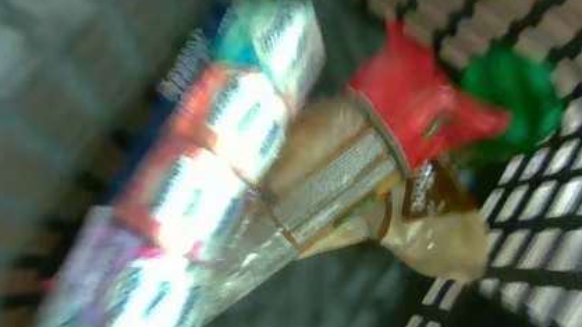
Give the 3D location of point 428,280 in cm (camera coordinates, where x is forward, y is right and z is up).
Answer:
(33.8, 9.7, -8.4)

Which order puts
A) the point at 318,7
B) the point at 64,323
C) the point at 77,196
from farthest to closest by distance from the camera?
the point at 318,7 > the point at 77,196 > the point at 64,323

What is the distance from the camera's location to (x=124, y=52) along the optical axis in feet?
0.82

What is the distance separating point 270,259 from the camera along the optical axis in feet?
0.91

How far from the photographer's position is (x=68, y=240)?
30.2cm

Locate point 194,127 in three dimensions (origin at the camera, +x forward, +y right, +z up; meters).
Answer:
(0.248, -0.054, 0.020)

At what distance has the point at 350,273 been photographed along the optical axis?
0.34 meters

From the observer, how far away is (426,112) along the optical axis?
0.27 meters

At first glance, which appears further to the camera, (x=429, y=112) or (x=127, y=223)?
(x=429, y=112)

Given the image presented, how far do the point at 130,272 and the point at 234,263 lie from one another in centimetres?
6.8

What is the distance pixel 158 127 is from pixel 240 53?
6.5 centimetres

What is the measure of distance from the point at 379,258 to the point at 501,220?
8.6cm

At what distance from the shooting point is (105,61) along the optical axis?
0.784 ft

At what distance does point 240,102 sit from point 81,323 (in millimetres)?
144

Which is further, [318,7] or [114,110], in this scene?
[318,7]

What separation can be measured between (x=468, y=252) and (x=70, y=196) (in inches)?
10.22

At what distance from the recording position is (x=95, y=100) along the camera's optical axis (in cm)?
25.2

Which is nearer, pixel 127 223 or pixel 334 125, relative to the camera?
pixel 127 223

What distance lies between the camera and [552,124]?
0.974 feet

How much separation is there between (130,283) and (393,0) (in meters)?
0.29

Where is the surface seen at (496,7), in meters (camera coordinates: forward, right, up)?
(0.316, 0.136, 0.105)

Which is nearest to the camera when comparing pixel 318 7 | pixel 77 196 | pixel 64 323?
pixel 64 323

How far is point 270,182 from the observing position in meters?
0.28
